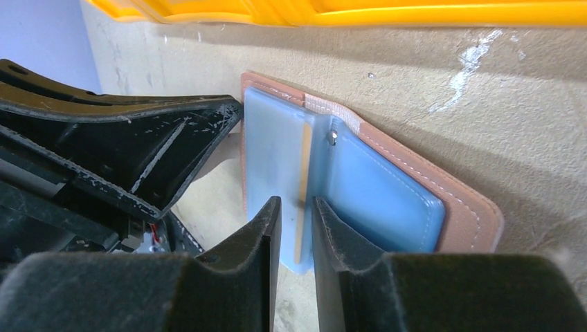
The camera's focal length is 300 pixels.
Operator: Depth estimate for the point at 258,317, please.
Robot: around 0.070 m
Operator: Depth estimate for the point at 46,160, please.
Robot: around 0.133 m
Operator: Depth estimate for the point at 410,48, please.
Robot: around 0.102 m
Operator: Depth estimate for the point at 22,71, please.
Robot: around 0.151 m
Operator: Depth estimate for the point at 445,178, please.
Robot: around 0.102 m
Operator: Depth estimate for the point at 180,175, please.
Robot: around 0.176 m
